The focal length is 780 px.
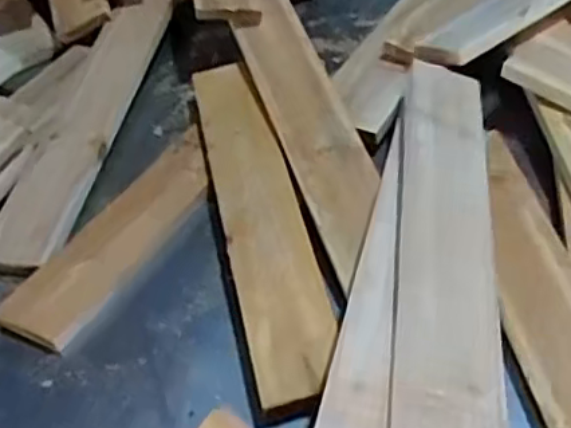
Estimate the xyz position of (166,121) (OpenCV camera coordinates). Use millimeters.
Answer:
(-156, -122, 1029)

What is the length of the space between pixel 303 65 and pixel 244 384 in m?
0.41

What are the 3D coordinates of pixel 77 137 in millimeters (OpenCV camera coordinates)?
(-255, -94, 961)

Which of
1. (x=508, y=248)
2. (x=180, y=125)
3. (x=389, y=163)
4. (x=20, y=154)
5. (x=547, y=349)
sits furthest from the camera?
(x=180, y=125)

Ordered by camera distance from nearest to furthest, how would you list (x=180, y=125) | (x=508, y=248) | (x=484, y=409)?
(x=484, y=409), (x=508, y=248), (x=180, y=125)

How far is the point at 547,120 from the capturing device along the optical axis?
84.8cm

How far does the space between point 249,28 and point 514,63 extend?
331mm

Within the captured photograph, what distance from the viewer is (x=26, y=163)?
3.026ft

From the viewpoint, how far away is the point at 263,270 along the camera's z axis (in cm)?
75.7

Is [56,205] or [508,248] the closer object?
[508,248]

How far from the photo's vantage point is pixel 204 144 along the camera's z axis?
919mm

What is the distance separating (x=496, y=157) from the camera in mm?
832

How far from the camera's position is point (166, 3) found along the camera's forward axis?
114.5cm

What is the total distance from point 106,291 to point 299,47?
388 mm

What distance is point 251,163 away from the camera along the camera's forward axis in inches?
34.32

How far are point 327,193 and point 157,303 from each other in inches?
8.15

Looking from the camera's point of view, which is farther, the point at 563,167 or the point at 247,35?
the point at 247,35

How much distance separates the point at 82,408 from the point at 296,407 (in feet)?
0.66

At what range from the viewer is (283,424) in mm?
666

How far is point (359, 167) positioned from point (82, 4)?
534 millimetres

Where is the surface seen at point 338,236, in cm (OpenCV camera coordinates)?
(5.3, 2.3, 77.2)

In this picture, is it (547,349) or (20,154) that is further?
(20,154)

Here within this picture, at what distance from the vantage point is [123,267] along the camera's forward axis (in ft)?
2.67
